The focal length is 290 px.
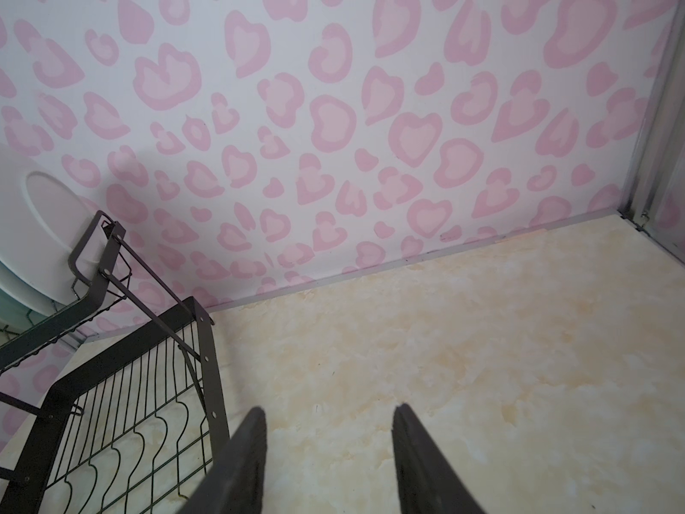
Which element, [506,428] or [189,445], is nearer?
[506,428]

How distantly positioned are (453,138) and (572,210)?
23.9 centimetres

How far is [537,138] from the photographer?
41.8cm

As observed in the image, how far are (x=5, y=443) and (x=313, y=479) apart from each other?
2.413 ft

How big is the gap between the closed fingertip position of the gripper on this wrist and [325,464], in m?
0.289

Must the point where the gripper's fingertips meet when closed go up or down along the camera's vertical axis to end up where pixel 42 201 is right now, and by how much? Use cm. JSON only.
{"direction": "up", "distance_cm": 10.4}

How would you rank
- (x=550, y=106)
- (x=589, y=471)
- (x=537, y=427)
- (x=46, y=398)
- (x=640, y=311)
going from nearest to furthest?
(x=589, y=471)
(x=537, y=427)
(x=640, y=311)
(x=550, y=106)
(x=46, y=398)

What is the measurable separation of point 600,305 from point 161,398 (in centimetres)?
62.8

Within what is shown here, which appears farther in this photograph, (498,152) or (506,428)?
(498,152)

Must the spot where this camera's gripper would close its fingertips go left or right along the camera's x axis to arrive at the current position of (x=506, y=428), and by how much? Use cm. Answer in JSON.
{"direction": "right", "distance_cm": 17.2}

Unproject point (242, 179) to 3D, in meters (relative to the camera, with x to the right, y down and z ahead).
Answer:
(-0.164, -0.117, 0.459)

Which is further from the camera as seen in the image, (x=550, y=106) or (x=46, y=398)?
(x=46, y=398)

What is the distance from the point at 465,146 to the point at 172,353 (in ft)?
1.936

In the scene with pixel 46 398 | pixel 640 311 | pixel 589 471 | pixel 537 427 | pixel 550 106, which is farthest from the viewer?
pixel 46 398

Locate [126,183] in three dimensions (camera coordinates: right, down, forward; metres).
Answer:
(-0.368, -0.115, 0.464)

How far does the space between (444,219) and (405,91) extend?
20.5 cm

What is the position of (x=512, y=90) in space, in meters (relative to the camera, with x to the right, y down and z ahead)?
(0.216, -0.199, 0.382)

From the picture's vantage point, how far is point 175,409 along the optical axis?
42.2cm

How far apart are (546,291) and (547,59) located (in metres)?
0.268

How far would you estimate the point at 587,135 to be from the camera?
41.6cm

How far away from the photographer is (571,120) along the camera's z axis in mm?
404

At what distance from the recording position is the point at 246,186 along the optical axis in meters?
0.467

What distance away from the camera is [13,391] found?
58.8 centimetres

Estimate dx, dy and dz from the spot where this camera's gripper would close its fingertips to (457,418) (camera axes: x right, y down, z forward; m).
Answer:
(0.131, 0.115, 0.230)

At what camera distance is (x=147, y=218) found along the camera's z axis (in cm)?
50.3

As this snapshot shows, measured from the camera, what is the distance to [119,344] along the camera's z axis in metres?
0.501

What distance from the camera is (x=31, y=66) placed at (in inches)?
14.38
